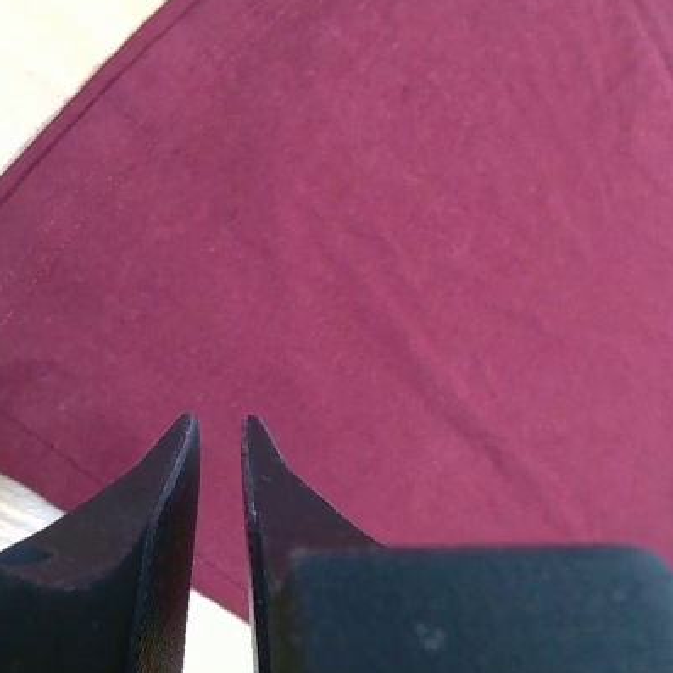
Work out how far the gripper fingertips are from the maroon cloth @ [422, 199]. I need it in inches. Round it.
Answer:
Approx. 6 in.
